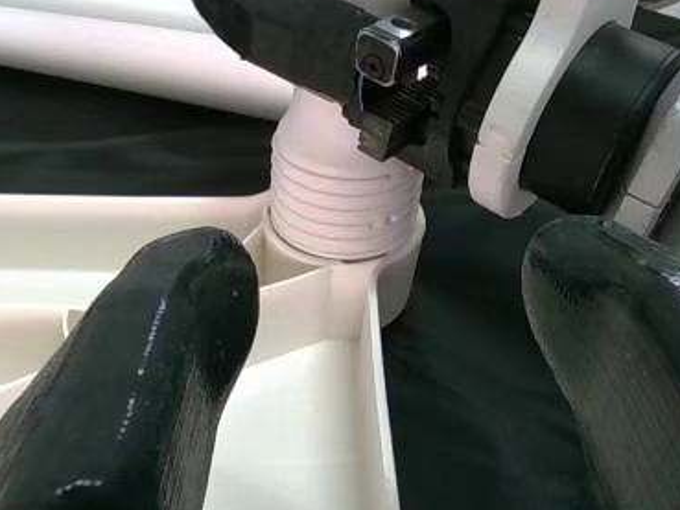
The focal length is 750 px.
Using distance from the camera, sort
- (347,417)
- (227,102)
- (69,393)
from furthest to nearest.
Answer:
(227,102) → (347,417) → (69,393)

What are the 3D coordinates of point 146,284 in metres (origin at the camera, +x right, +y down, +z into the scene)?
(-0.020, 0.003, 0.079)

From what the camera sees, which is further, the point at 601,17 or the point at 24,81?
the point at 24,81

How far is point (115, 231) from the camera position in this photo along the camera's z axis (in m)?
0.265

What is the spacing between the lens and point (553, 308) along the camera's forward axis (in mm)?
94

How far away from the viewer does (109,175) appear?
1.055 feet

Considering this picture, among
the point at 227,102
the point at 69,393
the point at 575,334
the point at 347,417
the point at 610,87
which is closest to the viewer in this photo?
the point at 69,393

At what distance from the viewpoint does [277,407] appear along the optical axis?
0.757 feet

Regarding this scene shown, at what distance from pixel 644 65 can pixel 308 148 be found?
9.8 cm

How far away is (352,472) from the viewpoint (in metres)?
0.214

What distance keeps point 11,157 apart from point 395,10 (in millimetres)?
217

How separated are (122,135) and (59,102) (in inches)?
1.98

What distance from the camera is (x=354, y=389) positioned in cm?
23.2

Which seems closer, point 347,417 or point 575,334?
point 575,334

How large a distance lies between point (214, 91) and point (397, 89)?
0.183 metres

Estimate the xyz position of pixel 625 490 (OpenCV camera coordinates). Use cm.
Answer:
(2.8, 2.3, 7.5)

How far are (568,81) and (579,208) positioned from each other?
29 mm

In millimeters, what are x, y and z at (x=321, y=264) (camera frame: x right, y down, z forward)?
(-6, 3, 241)

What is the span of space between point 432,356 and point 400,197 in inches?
2.44

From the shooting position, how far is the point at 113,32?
36.3 centimetres

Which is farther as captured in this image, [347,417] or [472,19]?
[347,417]

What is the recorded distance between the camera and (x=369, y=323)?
9.07 inches

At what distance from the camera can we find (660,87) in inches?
6.11
